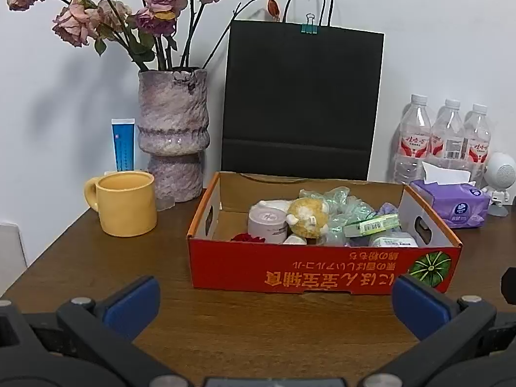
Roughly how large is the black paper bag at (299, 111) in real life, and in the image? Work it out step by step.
Physical span ≈ 25.6 cm
Endpoints: (294, 176), (307, 24)
Apparent span = √((307 - 294)² + (176 - 24)²) = 153 px
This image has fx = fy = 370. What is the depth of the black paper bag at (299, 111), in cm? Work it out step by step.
Distance from the camera = focal length × physical span / apparent span = 370 × 25.6 / 153 = 61.9 cm
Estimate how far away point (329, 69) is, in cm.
56.9
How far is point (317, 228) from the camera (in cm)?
48.4
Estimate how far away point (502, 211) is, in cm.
70.3
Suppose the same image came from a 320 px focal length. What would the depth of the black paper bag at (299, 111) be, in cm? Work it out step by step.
Distance from the camera = focal length × physical span / apparent span = 320 × 25.6 / 153 = 53.5 cm
